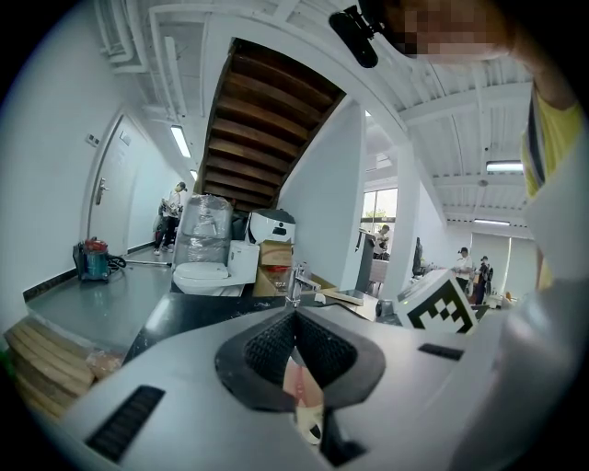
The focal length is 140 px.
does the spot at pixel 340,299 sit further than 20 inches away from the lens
yes
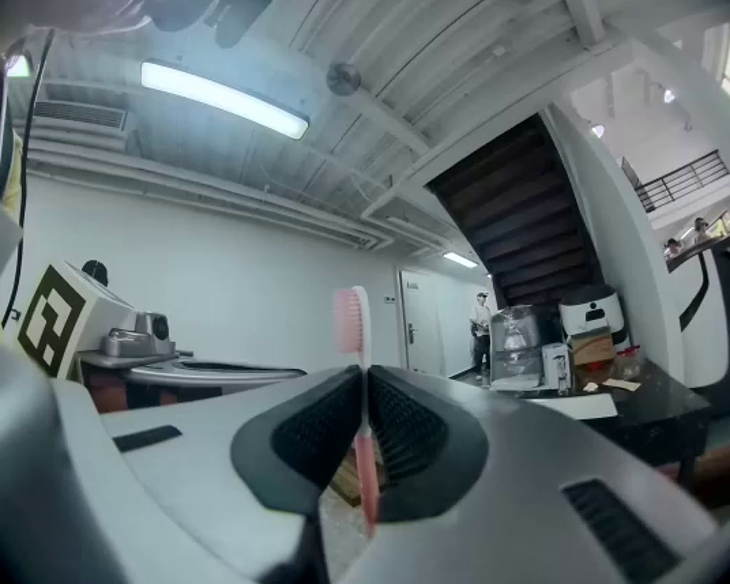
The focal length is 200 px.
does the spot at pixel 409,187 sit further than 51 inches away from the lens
yes
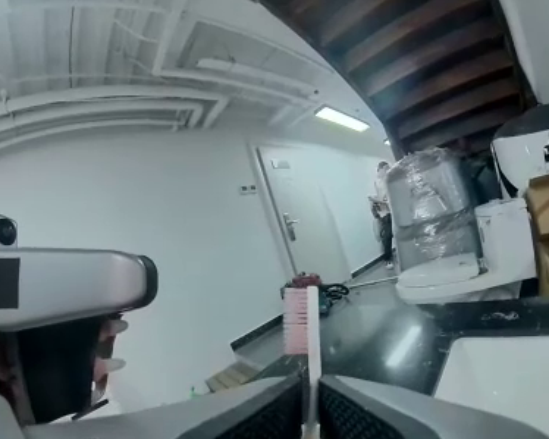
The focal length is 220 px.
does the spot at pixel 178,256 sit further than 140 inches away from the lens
no
